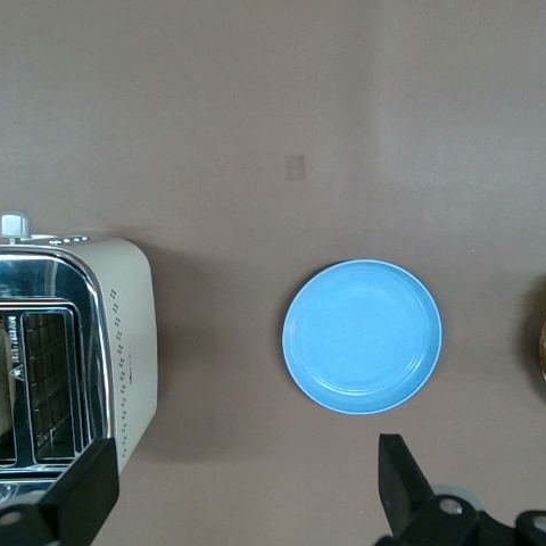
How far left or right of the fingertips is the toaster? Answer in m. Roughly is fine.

I need to move sideways to line up with the toaster, and the move is 0.16 m left.

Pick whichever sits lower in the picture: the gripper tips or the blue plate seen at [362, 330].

The gripper tips are lower in the picture.

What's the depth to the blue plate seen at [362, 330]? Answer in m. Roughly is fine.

Seen from the camera, the blue plate lies at a depth of 0.56 m.

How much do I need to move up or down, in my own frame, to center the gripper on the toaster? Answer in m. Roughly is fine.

On the wrist cam picture, the toaster is away from where the fingers aim, vertically, by 0.03 m up.

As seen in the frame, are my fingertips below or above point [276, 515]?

The fingertips appear above point [276, 515] in the frame.

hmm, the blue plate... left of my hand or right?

With respect to the fingers, the blue plate is located on the right.

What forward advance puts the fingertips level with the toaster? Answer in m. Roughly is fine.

Along the tool axis, the toaster sits beyond the tool tip by 0.21 m.

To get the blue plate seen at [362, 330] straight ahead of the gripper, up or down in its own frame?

In the end effector's frame, pointing straight at the blue plate seen at [362, 330] requires the gripper to move down.

